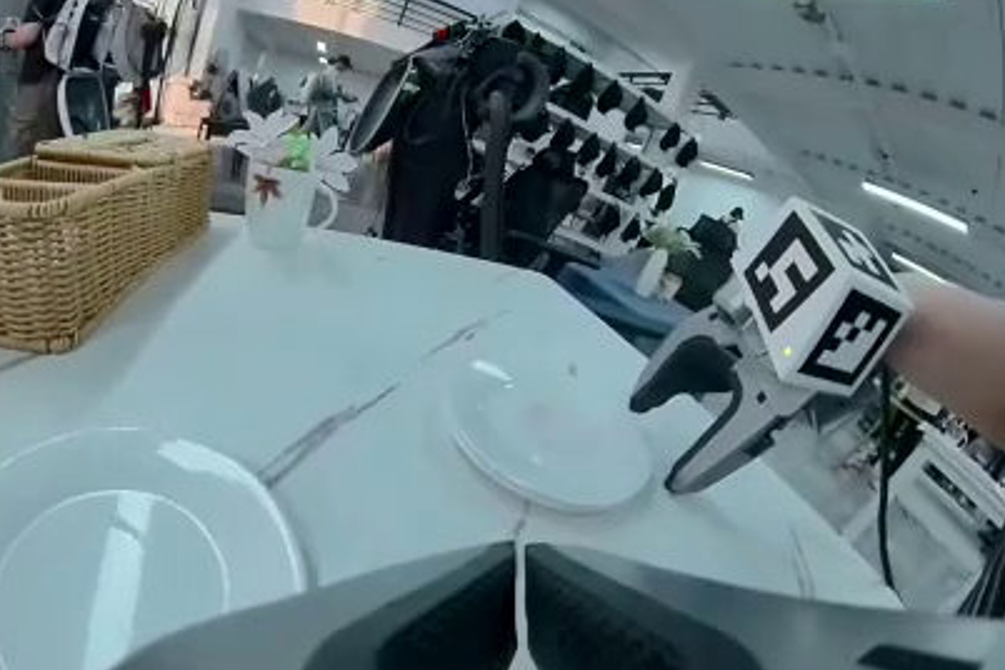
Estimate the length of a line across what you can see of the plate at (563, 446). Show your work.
Real size ≈ 15.3 cm
Edge pixels: (449, 391), (646, 482)
Size in pixels = √((646 − 449)² + (482 − 391)²) = 217 px
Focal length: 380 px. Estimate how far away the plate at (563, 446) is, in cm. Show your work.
Depth = focal length × real size / size in pixels = 380 × 15.3 / 217 = 26.8 cm
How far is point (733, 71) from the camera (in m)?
2.963
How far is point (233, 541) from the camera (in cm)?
12.5
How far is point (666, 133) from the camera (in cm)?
281.1
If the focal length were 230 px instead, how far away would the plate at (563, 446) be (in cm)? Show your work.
Depth = focal length × real size / size in pixels = 230 × 15.3 / 217 = 16.2 cm
